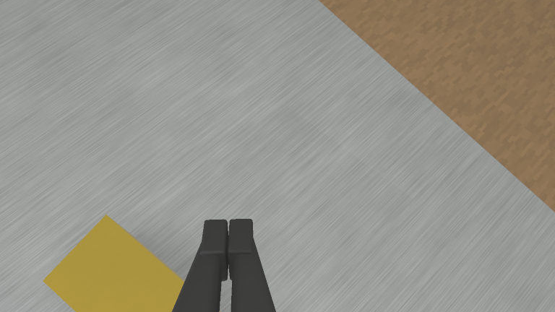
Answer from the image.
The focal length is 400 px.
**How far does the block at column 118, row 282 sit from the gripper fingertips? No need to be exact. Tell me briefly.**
roughly 10 cm

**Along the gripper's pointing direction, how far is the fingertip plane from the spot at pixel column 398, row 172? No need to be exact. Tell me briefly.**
Roughly 16 cm.

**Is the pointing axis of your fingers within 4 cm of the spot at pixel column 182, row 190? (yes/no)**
No

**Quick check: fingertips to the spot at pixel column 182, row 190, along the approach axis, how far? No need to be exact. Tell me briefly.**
Still 14 cm.

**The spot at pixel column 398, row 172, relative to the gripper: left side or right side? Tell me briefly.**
Confirmed: right.

